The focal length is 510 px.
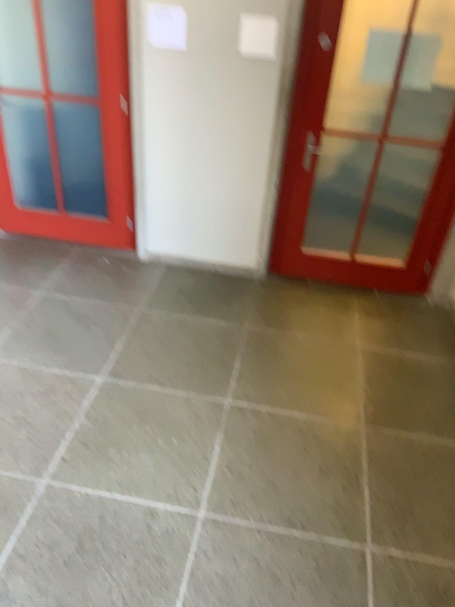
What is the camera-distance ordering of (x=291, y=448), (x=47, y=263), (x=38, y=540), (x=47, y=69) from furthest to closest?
1. (x=47, y=263)
2. (x=47, y=69)
3. (x=291, y=448)
4. (x=38, y=540)

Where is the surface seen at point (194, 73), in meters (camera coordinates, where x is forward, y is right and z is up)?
(3.13, -0.20, 1.38)

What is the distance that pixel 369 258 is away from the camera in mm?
3719

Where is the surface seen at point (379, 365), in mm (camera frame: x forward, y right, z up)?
(3086, 931, -416)

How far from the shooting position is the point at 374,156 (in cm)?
327

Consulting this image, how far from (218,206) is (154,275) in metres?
0.69

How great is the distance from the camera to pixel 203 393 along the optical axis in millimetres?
2795

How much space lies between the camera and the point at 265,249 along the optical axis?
12.2 feet

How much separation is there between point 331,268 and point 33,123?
8.17ft

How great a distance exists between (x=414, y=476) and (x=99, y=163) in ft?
9.34

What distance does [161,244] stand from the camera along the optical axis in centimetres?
387

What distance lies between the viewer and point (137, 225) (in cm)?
384

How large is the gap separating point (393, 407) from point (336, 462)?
54 cm

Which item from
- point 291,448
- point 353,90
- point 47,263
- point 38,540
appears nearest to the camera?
point 38,540

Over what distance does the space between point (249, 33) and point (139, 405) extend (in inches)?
86.9

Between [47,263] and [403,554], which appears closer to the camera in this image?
[403,554]

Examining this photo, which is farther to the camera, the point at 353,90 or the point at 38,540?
the point at 353,90

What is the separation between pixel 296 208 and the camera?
11.7 ft

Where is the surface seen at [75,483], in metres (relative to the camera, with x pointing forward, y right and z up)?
(2.29, -0.68, -0.84)

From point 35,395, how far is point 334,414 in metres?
1.60

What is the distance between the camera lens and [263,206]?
11.7 feet

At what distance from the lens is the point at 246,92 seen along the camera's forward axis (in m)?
3.15

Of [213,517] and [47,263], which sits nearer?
[213,517]
